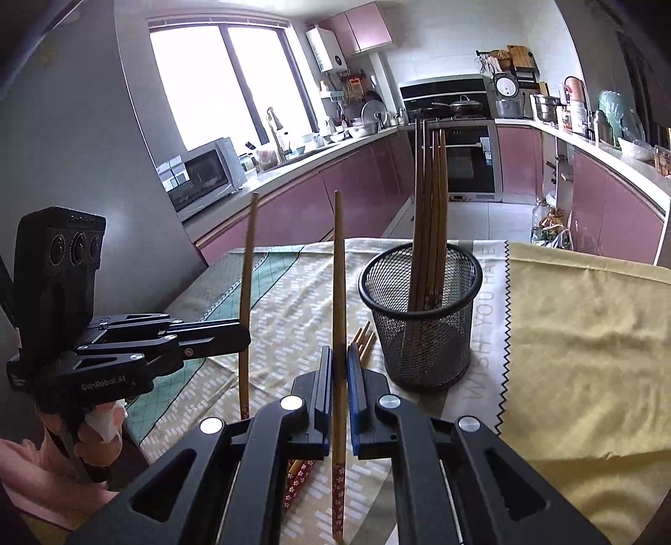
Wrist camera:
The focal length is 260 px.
Q1. Okay, point (401, 324) versus point (538, 186): which one's closer to the camera?
A1. point (401, 324)

Q2. I want the one farther from the camera, point (166, 198) or point (250, 404).
A2. point (166, 198)

Q3. quick q: point (338, 152) farther from cam than point (192, 247)?
A3. yes

